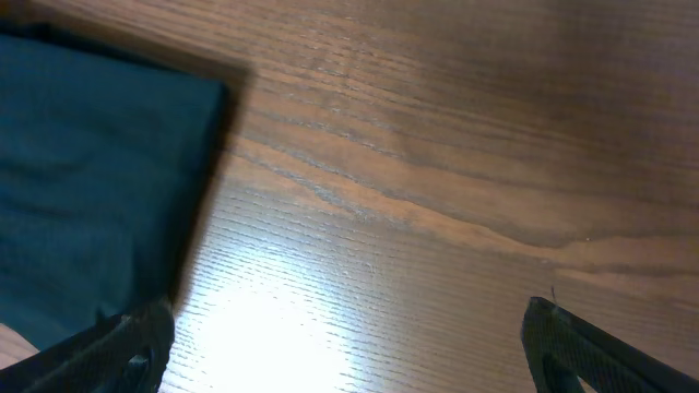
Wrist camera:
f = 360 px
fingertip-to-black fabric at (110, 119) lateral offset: 16.1 cm to the left.
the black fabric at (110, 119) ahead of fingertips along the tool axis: 16.6 cm.
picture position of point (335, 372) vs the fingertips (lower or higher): Lower.
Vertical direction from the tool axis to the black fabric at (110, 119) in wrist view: Up.
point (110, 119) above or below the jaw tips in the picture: Above.
